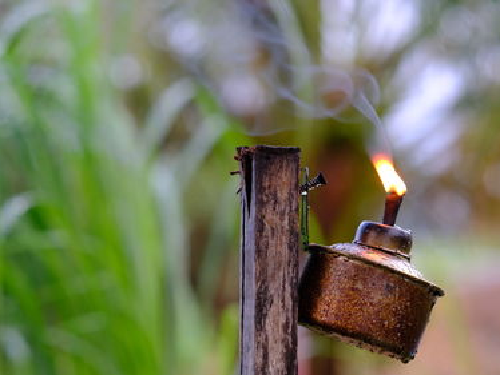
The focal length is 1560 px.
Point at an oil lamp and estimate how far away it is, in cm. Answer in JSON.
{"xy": [369, 283], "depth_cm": 88.6}
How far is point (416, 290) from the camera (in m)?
0.90
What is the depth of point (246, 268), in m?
0.88
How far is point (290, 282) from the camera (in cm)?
87.5
